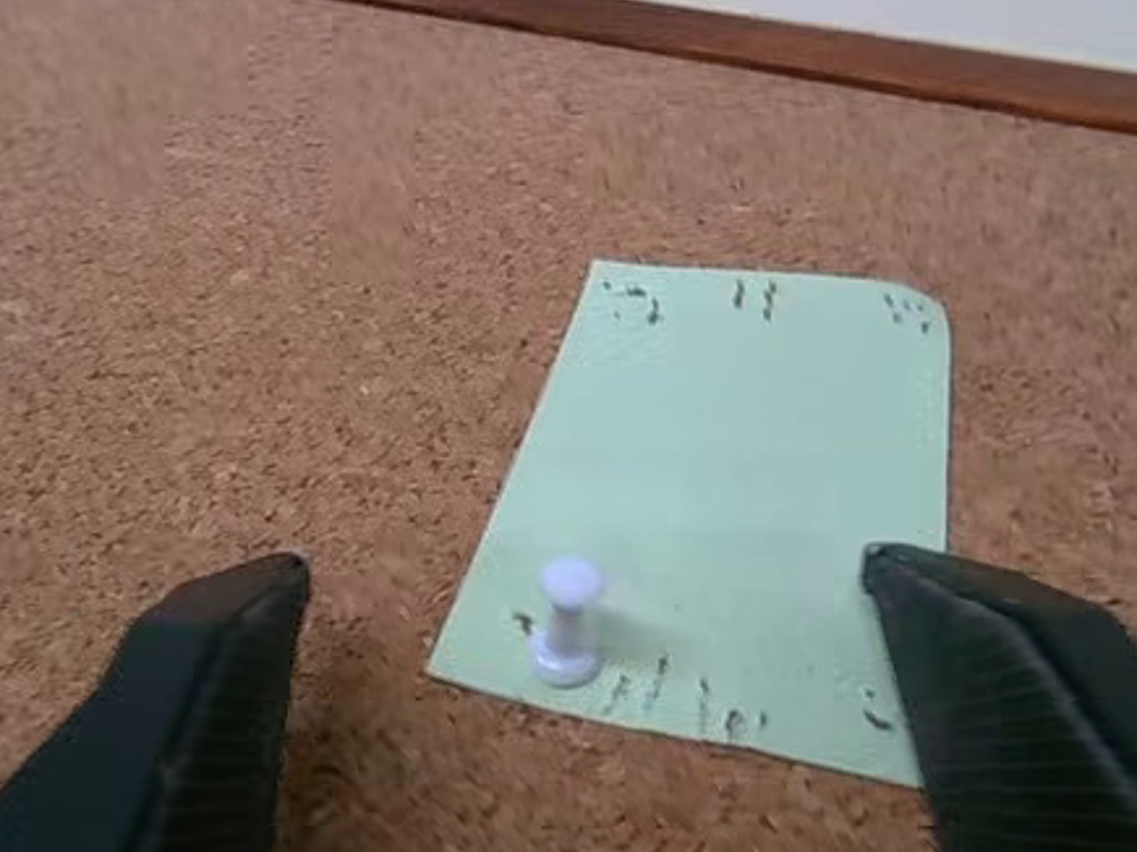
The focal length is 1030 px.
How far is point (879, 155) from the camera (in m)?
0.17
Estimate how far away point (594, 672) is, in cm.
10.4
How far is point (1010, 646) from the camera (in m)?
0.08
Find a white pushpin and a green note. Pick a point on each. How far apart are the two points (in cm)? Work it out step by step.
White pushpin: pixel (571, 623), depth ≈ 10.1 cm
Green note: pixel (751, 508), depth ≈ 11.8 cm
Offset across the image ≈ 2.5 cm
Depth offset = 11.8 - 10.1 = 1.7 cm
Straight-line distance = √(offset across the image² + depth offset²) = √(2.5² + 1.7²) = 3.0 cm
